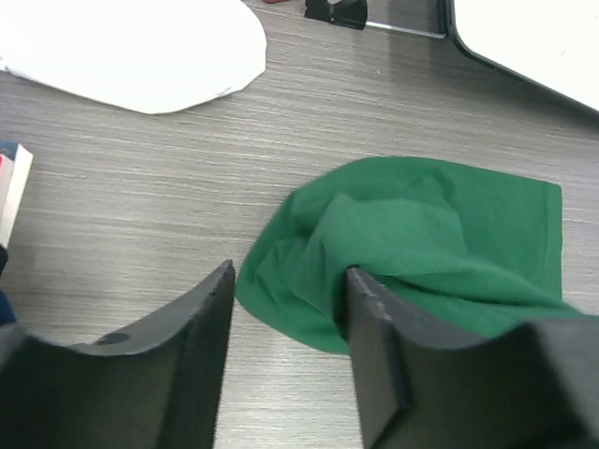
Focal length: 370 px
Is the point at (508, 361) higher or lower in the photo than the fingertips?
Lower
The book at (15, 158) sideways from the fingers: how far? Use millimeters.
Left: 234 millimeters
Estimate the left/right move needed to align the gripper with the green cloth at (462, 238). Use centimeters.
Right: 17.3 centimeters
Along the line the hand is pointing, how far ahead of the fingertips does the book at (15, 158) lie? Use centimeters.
15.9 centimeters
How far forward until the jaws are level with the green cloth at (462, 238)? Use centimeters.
15.0 centimeters
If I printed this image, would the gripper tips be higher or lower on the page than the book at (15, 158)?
Lower
